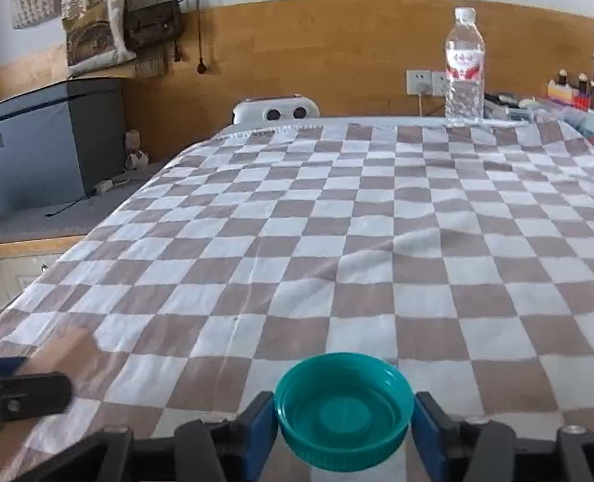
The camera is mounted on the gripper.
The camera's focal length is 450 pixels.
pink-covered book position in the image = Not in the image
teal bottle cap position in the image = [344, 410]
